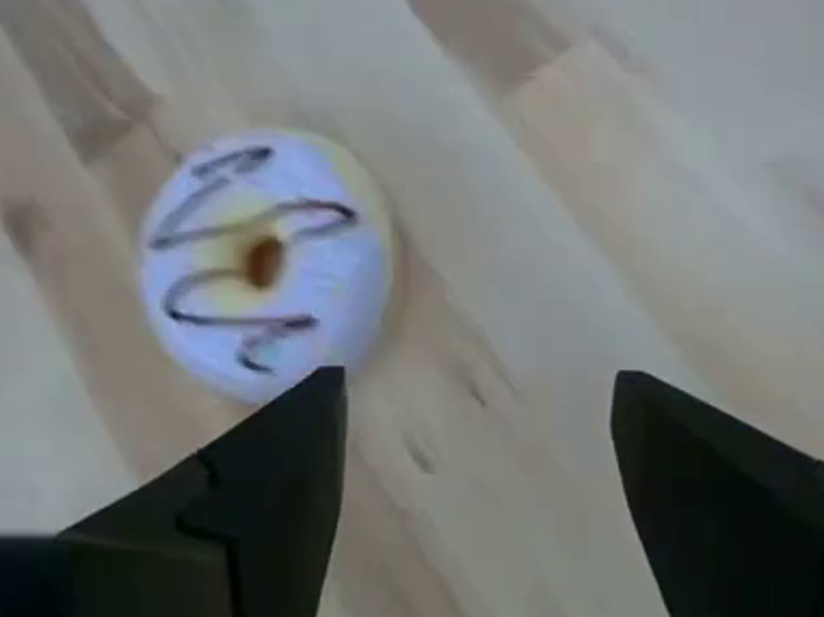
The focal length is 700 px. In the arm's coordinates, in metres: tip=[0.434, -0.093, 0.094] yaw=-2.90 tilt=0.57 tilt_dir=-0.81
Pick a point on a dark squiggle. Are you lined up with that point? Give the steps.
Dark squiggle: pixel (277, 327)
Spot straight below the gripper: (558, 386)
Gap right in the image ~ -0.075 m
Gap up in the image ~ 0.016 m
Image right, in the arm's axes = (cos(yaw), sin(yaw)) = (cos(-2.90), sin(-2.90)) = (-0.971, -0.239)
Image up, in the arm's axes = (-sin(yaw), cos(yaw)) = (0.239, -0.971)
Move = gap right * image right + gap up * image up = -0.075 * (-0.971, -0.239) + 0.016 * (0.239, -0.971) = (0.077, 0.002) m
Goal = tip + move = (0.434, -0.093) + (0.077, 0.002) = (0.511, -0.091) m
Length of the move = sqrt(0.077**2 + 0.002**2) = 0.077 m
Lined up (within 0.02 m)? 0.077 >= 0.02, so no
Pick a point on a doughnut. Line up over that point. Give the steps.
Doughnut: pixel (269, 234)
Spot straight below the gripper: (558, 386)
Gap right in the image ~ -0.080 m
Gap up in the image ~ 0.044 m
Image right, in the arm's axes = (cos(yaw), sin(yaw)) = (cos(-2.90), sin(-2.90)) = (-0.971, -0.239)
Image up, in the arm's axes = (-sin(yaw), cos(yaw)) = (0.239, -0.971)
Move = gap right * image right + gap up * image up = -0.080 * (-0.971, -0.239) + 0.044 * (0.239, -0.971) = (0.088, -0.024) m
Goal = tip + move = (0.434, -0.093) + (0.088, -0.024) = (0.522, -0.117) m
Length of the move = sqrt(0.088**2 + (-0.024)**2) = 0.091 m
Already lined up (within 0.02 m)? 0.091 >= 0.02, so no
